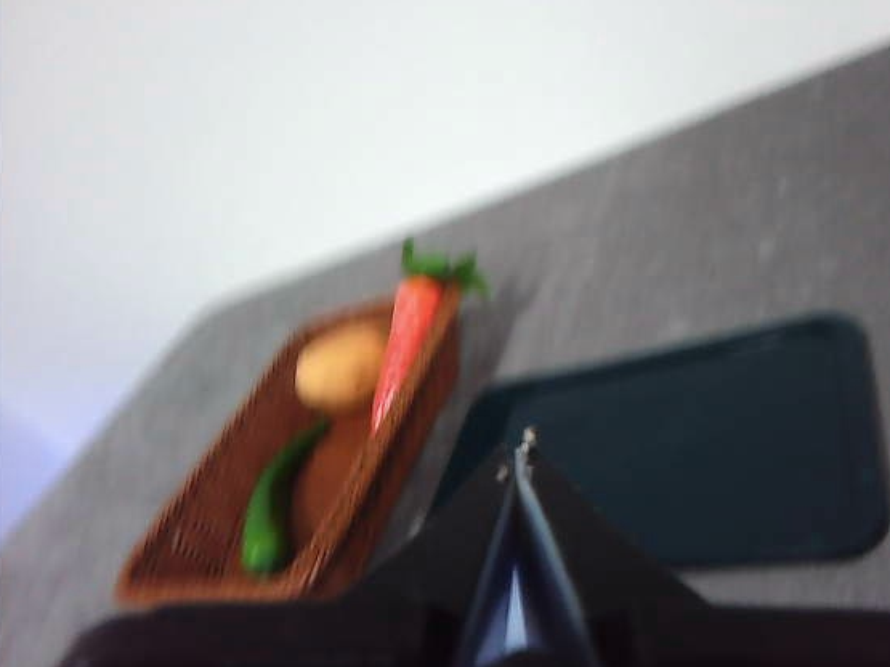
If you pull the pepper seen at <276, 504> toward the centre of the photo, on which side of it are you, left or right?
right
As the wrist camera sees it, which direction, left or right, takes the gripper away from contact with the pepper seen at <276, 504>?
right
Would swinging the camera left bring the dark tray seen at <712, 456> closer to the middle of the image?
no
